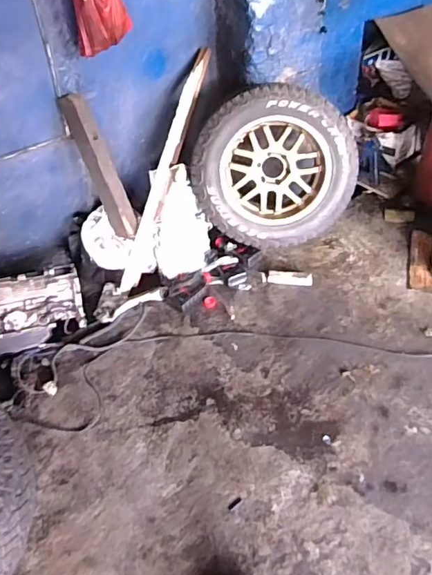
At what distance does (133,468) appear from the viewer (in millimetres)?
1631

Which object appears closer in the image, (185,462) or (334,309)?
(185,462)

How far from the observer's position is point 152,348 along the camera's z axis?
1.983 metres

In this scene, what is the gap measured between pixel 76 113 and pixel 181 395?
3.905 feet

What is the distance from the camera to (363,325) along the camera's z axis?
1959mm

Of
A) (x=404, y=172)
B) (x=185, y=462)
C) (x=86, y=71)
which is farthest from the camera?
(x=404, y=172)

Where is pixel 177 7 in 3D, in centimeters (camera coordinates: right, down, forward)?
(-16.9, -125.5, 201.8)

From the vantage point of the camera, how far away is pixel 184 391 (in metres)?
1.828

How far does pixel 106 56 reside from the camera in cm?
197.4

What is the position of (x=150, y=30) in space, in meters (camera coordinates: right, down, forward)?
(-0.294, -1.152, 2.029)

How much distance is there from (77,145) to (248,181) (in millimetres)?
781

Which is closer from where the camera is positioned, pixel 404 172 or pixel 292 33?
pixel 292 33

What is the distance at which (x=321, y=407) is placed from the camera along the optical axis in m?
1.739

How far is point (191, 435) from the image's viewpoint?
5.582ft

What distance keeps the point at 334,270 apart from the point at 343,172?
17.05 inches

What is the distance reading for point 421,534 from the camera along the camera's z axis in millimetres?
1444

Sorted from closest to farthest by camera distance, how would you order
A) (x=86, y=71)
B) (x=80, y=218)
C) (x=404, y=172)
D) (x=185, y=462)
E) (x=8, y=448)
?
(x=8, y=448) < (x=185, y=462) < (x=86, y=71) < (x=80, y=218) < (x=404, y=172)

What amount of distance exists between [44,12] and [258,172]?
1.095 m

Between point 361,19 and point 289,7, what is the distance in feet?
1.857

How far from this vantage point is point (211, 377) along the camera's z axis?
185.7 centimetres

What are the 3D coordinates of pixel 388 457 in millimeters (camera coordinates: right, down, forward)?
(518, 501, 1580)

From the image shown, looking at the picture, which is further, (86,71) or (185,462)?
(86,71)

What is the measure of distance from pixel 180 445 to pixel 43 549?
1.550 ft
